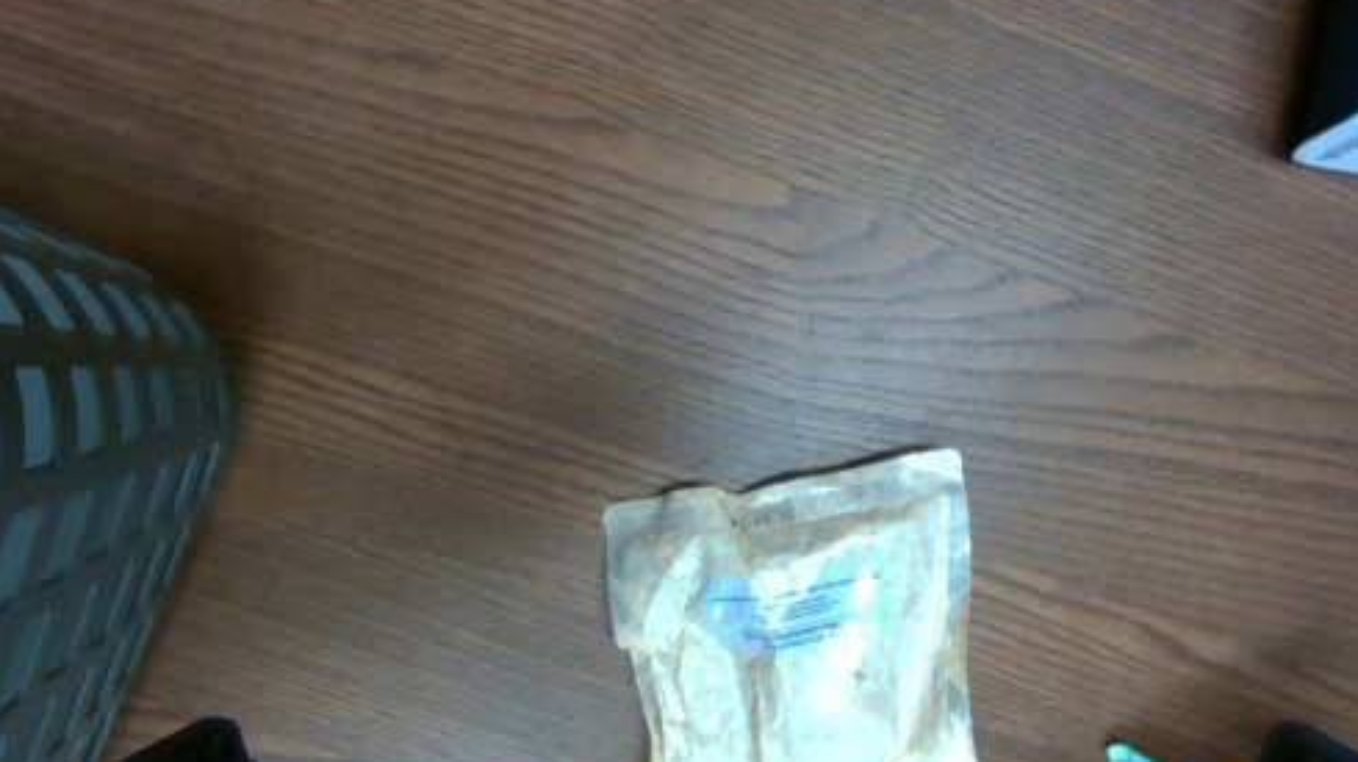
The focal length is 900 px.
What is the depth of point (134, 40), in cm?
33.9
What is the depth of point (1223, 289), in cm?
38.5
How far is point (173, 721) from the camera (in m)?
0.37
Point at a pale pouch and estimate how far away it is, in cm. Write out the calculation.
Position in the image: (791, 586)
Endpoints: (651, 740), (968, 703)
Apparent span = √((968 - 651)² + (740 - 703)²) = 319 px
Physical span ≈ 13.5 cm
Depth = focal length · physical span / apparent span = 900 · 13.5 / 319 = 38.1 cm
